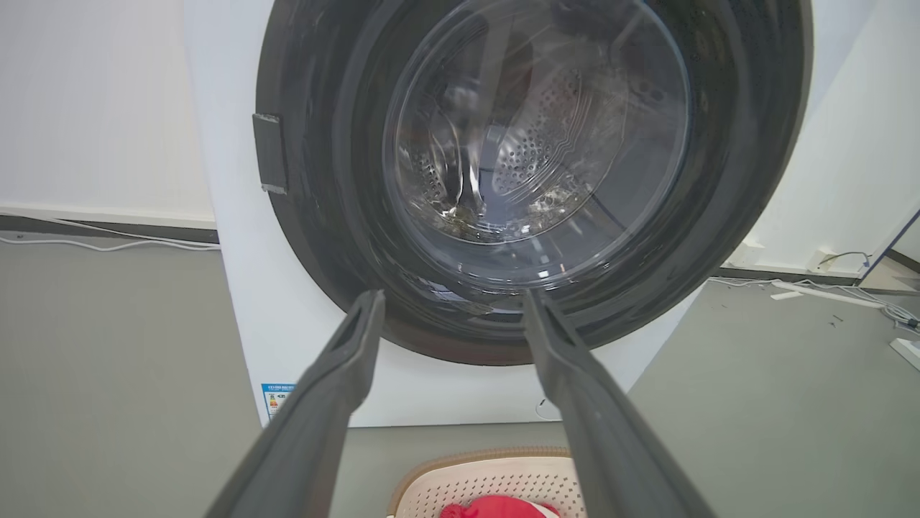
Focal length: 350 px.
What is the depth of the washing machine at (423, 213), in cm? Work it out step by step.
Actual span ≈ 53.5 cm
Opposite edges: (215, 213), (759, 213)
Span in the image = 759 - 215 = 544 px
Distance from the camera = focal length × actual span / span in the image = 350 × 53.5 / 544 = 34.4 cm
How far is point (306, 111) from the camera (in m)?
0.262
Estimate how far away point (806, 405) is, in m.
0.718
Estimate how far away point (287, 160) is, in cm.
27.3
